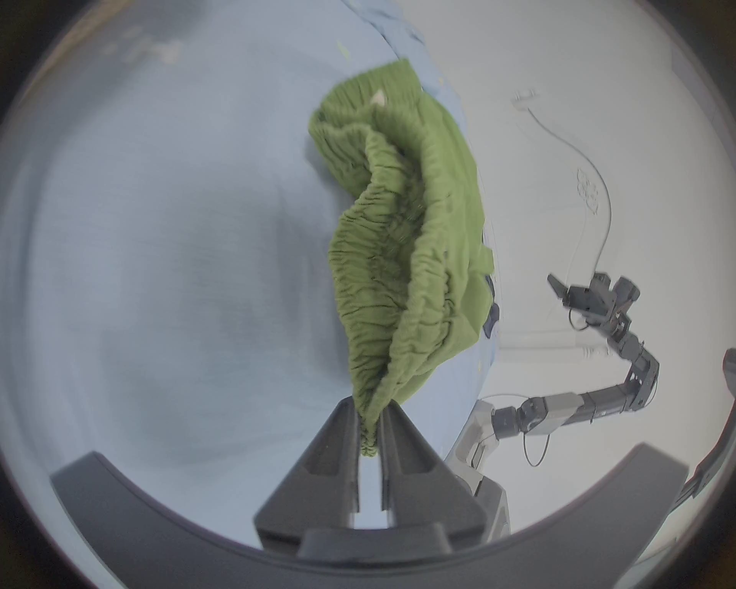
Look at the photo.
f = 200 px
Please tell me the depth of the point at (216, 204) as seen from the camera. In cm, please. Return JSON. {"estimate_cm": 6.6}
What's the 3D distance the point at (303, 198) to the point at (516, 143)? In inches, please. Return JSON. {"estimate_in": 49.1}
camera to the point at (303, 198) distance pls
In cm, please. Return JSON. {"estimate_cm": 10.1}
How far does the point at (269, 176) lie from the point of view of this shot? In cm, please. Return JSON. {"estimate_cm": 8.4}
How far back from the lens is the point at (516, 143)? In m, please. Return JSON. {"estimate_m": 0.717}
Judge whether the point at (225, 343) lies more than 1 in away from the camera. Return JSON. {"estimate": true}
